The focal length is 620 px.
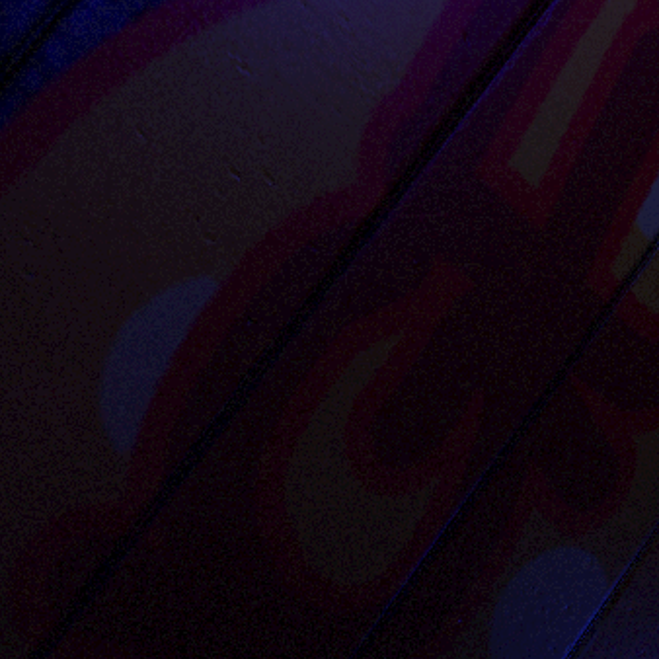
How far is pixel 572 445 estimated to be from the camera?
86.9 inches

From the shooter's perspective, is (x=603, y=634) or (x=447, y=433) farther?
(x=603, y=634)

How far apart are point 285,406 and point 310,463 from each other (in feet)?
0.63

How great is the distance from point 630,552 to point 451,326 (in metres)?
1.29

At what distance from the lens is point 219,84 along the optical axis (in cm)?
154

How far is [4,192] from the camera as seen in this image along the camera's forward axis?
1366 millimetres

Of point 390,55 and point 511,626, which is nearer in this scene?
point 390,55

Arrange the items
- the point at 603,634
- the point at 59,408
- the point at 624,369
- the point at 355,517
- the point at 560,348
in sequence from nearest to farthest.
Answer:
the point at 59,408 → the point at 355,517 → the point at 560,348 → the point at 624,369 → the point at 603,634

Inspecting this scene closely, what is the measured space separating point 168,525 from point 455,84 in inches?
56.8

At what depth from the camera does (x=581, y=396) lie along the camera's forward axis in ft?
7.18

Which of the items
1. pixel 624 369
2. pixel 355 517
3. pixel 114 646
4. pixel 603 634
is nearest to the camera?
pixel 114 646

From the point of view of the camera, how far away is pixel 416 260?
1834 millimetres

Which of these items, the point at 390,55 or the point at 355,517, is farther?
the point at 355,517

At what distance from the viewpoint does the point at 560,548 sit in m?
2.26

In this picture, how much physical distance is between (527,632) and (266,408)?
139 cm

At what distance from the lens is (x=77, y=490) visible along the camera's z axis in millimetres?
1507

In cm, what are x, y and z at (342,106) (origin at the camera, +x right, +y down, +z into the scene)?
(3, -57, 168)

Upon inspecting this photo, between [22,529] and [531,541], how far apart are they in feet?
5.44

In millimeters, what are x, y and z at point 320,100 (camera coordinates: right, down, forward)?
(-27, -578, 1649)

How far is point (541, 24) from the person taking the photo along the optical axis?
1.90 m

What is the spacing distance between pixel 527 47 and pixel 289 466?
1.39 metres

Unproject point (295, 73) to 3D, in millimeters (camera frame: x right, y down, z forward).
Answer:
(-89, -632, 1611)

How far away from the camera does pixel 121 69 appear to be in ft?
4.72
